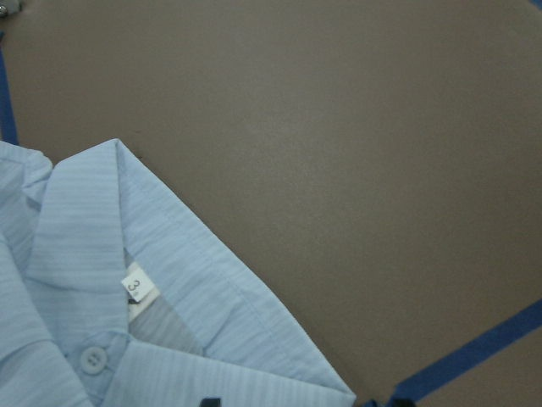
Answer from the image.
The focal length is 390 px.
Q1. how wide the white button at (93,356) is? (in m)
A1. 0.013 meters

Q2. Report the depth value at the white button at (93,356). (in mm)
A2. 184 millimeters

